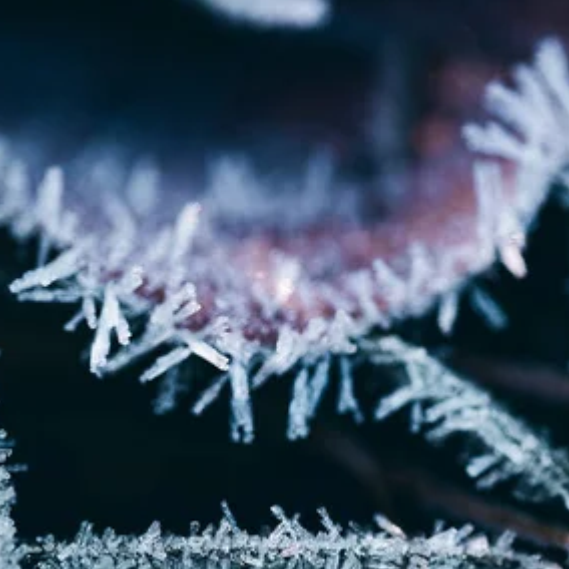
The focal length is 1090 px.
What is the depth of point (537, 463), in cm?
4.9
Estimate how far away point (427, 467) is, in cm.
5.8
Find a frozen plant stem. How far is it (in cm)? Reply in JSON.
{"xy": [283, 559], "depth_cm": 4.5}
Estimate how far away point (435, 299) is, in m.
0.053
